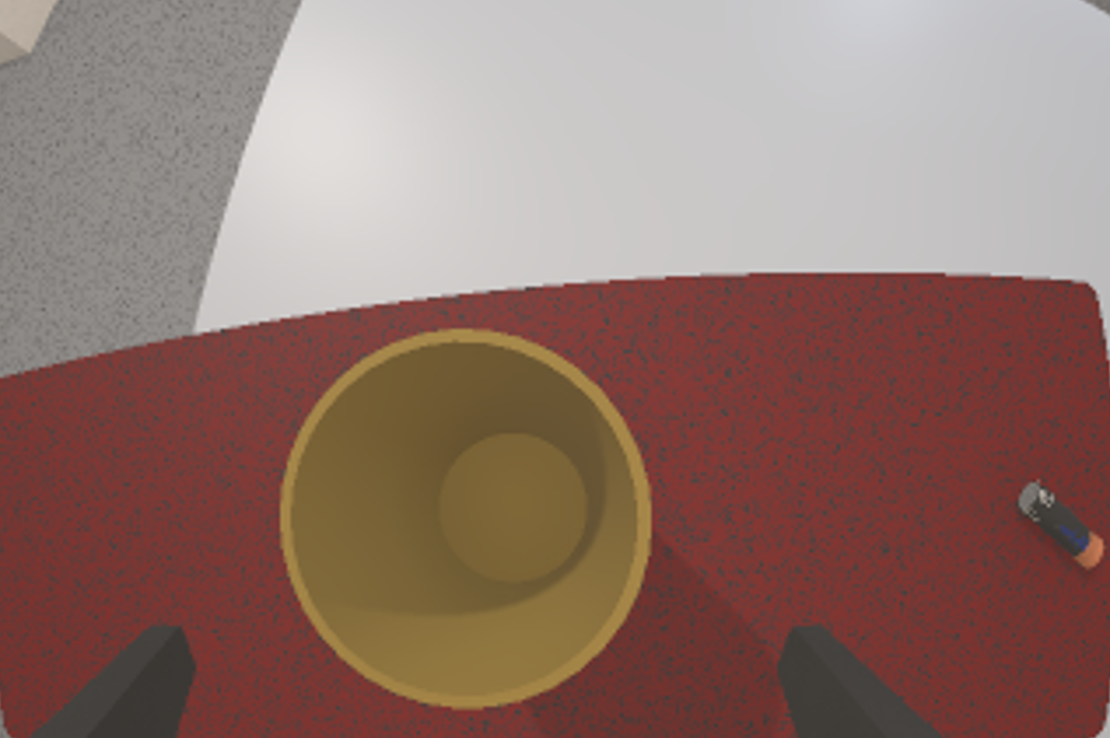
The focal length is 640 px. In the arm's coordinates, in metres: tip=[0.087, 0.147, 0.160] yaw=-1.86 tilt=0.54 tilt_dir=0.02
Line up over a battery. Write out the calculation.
Battery: at (1059, 522)
Where the gripper would land: (549, 565)
Gap right in the image ≈ 0.215 m
Gap up in the image ≈ 0.012 m
Image right, in the arm's axes = (cos(yaw), sin(yaw)) = (cos(-1.86), sin(-1.86)) = (-0.285, -0.958)
Image up, in the arm's axes = (-sin(yaw), cos(yaw)) = (0.958, -0.285)
Move = gap right × image right + gap up × image up = 0.215 × (-0.285, -0.958) + 0.012 × (0.958, -0.285) = (-0.050, -0.209) m
New position = tip + move = (0.087, 0.147) + (-0.050, -0.209) = (0.037, -0.062) m
Length of the move = √((-0.050)² + (-0.209)²) = 0.215 m
Lined up before the move (within 0.02 m)? 0.215 ≥ 0.02, so no
